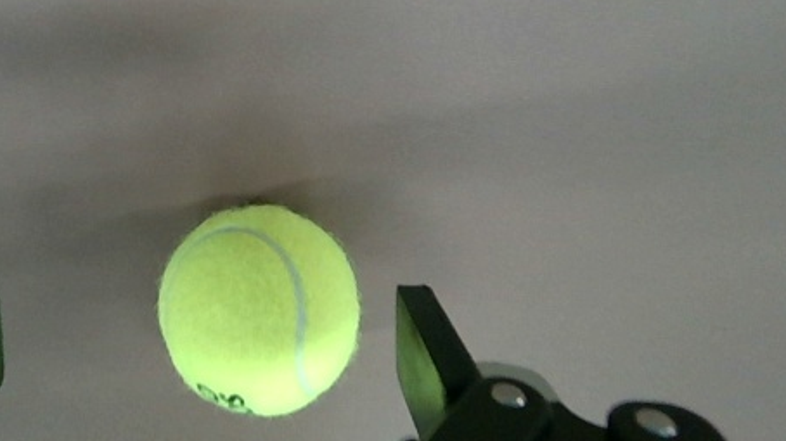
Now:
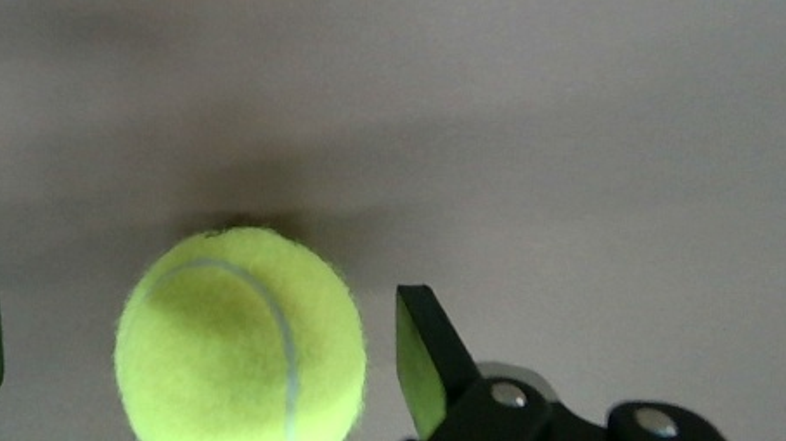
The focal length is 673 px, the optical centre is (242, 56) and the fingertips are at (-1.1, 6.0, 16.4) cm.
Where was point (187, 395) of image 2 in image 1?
[220, 327]
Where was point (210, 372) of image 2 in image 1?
[238, 309]
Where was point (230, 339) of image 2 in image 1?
[253, 284]
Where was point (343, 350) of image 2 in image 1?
[341, 297]
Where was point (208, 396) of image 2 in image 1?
[236, 328]
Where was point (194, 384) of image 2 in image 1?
[225, 318]
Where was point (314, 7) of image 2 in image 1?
[319, 28]
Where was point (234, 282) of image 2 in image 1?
[255, 243]
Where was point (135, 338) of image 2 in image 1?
[176, 288]
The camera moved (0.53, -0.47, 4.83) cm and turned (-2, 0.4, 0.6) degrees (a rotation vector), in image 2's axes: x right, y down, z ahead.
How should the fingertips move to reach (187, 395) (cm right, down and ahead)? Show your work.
Same point in image 1: (220, 327)
Lens distortion: small
Without the rotation = (220, 327) rotated by (2, -0.4, -0.6) degrees = (218, 300)
Shift in y = 300 - 395 = -95 px
Pixels from centre = 300 - 56 = 244 px
Depth = (focal length * move down - pixels from centre * move ahead) / shift = (673 * (-0.47) - 244 * 4.83) / (-95) = (-316.31 - 1178.52) / (-95) = -1494.83 / (-95) = 15.7 cm
Right of the camera = (x - centre x) * depth / focal length = (187 - 242) * 15.7 / 673 = -1.3 cm
Down from the camera = (y - centre y) * depth / focal length = (395 - 56) * 15.7 / 673 = 7.9 cm
From the fingertips = (right, down, depth) - fingertips = (-1.3, 7.9, 15.7) - (-1.1, 6.0, 16.4) = (-0.2, 1.9, -0.7) cm
Between the fingers? no
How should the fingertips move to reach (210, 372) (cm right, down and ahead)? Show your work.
Same point in image 1: (238, 309)
Lens distortion: small
Without the rotation = (238, 309) rotated by (2, -0.4, -0.6) degrees = (236, 283)
Shift in y = 283 - 372 = -89 px
Pixels from centre = 283 - 56 = 227 px
Depth = (focal length * move down - pixels from centre * move ahead) / shift = (673 * (-0.47) - 227 * 4.83) / (-89) = (-316.31 - 1096.41) / (-89) = -1412.72 / (-89) = 15.9 cm
Right of the camera = (x - centre x) * depth / focal length = (210 - 242) * 15.9 / 673 = -0.8 cm
Down from the camera = (y - centre y) * depth / focal length = (372 - 56) * 15.9 / 673 = 7.5 cm
From the fingertips = (right, down, depth) - fingertips = (-0.8, 7.5, 15.9) - (-1.1, 6.0, 16.4) = (0.3, 1.5, -0.5) cm
Between the fingers? maybe
